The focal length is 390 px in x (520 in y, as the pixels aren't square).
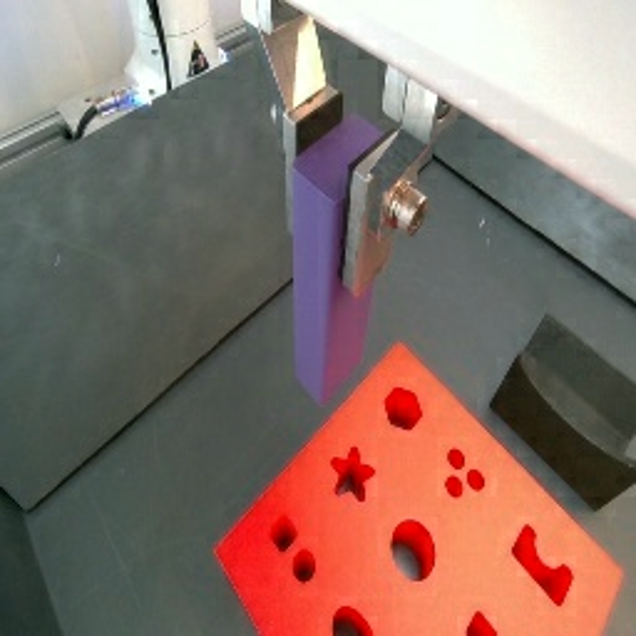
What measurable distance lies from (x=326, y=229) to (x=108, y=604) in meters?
0.34

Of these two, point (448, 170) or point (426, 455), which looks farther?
point (448, 170)

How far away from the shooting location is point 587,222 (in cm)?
51.8

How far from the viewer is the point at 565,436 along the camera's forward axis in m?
0.36

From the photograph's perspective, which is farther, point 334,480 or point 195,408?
point 195,408

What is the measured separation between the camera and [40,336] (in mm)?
355

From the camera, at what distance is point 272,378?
1.436 feet

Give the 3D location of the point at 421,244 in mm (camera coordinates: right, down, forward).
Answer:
(153, -79, 540)

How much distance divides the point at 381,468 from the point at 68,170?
353mm

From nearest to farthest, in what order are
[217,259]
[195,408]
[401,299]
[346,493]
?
1. [346,493]
2. [195,408]
3. [217,259]
4. [401,299]

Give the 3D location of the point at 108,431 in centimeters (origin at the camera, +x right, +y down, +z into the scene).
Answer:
(-20.6, 8.4, 39.3)

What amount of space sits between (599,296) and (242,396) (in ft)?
1.52

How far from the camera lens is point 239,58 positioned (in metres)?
0.45

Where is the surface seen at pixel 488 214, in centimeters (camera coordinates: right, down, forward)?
(26.2, -11.7, 57.1)

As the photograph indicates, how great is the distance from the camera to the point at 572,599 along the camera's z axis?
292 mm

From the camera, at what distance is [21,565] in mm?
327

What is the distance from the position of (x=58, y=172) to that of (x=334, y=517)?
340 millimetres

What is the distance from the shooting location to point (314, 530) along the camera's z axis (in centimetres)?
31.4

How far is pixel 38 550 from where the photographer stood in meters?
0.35

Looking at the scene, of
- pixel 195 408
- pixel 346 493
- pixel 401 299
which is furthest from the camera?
pixel 401 299

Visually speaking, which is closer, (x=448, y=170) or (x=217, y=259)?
(x=217, y=259)

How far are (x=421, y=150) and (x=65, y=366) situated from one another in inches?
14.95

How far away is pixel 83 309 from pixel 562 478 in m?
0.49
